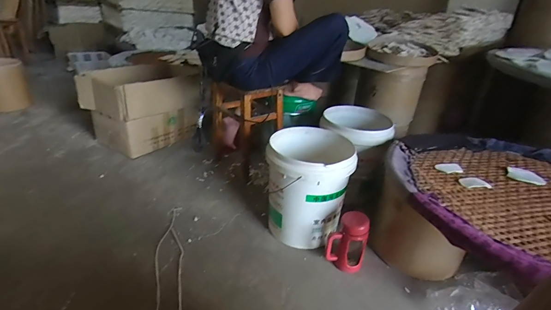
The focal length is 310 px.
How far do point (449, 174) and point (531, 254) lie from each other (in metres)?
0.339

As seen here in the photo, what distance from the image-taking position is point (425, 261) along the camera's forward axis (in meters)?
1.015

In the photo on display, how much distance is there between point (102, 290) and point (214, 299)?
1.039 feet

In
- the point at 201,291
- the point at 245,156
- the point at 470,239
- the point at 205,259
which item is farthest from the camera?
the point at 245,156

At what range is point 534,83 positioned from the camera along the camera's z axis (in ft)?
3.803

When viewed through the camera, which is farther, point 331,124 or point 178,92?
point 178,92

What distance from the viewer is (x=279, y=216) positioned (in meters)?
1.090

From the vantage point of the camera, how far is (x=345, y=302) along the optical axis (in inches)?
35.67

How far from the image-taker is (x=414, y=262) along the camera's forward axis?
1.052 meters

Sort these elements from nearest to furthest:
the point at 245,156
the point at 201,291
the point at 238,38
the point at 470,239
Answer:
the point at 470,239, the point at 201,291, the point at 238,38, the point at 245,156

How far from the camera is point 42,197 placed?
1305 millimetres

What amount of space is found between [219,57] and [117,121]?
25.98 inches

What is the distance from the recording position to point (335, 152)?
115.7cm

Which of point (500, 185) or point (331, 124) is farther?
point (331, 124)

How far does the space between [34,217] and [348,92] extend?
4.943 ft

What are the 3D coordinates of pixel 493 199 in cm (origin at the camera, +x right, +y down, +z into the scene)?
(58.8, 12.0, 84.7)

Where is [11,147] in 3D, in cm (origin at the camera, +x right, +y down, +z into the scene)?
(-132.2, -3.6, 156.8)

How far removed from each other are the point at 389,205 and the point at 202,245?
635mm

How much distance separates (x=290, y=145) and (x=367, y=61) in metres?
0.544

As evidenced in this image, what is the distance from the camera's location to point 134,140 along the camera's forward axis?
1.561 metres

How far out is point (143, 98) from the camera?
5.001ft

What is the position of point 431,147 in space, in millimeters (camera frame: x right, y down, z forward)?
(562, -27, 1130)

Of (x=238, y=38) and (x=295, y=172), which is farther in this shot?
(x=238, y=38)
